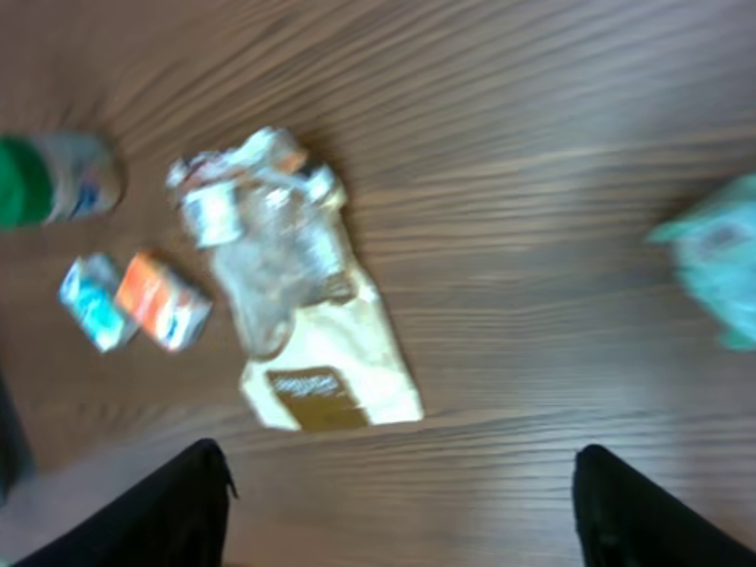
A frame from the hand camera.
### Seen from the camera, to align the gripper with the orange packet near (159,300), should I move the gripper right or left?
Left.

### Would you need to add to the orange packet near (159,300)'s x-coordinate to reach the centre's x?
Yes.

